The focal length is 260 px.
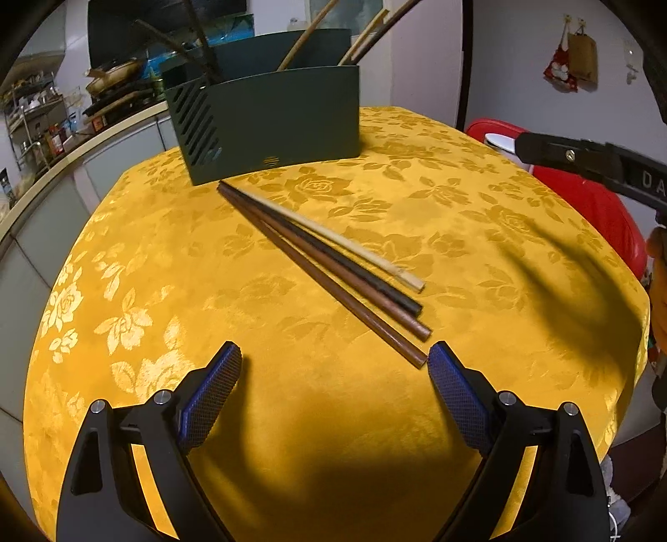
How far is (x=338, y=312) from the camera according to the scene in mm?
139

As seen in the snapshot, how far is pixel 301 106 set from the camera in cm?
22.3

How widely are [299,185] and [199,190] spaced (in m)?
0.121

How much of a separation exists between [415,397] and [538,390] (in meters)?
0.074

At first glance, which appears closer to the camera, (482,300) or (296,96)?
(482,300)

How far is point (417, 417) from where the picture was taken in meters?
0.098

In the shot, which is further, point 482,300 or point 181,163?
point 181,163

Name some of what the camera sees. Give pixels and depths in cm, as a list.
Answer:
- dark green utensil holder (271, 121): 23.0 cm
- yellow floral tablecloth (167, 259): 17.8 cm

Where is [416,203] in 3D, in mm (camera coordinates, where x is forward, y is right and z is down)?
(209, 72, -64)

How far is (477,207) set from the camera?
8.15 inches

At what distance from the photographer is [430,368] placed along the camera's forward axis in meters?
0.109

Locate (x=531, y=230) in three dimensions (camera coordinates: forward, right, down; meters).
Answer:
(0.184, 0.185, -0.043)

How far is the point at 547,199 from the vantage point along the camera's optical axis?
22.5 centimetres

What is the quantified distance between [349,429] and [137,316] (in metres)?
0.155

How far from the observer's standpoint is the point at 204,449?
89 mm

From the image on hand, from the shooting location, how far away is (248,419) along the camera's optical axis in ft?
0.331

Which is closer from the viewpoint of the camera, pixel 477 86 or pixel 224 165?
pixel 224 165

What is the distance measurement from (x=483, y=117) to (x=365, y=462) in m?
2.348
